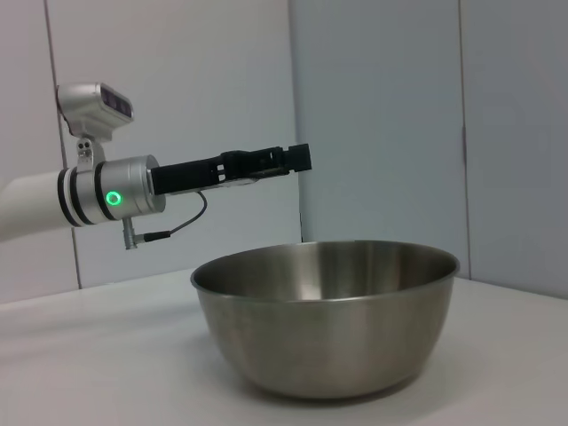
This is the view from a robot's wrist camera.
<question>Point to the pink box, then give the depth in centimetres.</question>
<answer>I can't tell, because I don't see any pink box.</answer>
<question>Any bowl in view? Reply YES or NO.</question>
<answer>YES</answer>
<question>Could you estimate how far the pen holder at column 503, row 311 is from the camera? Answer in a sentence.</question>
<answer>No pen holder in view, so I can't say.</answer>
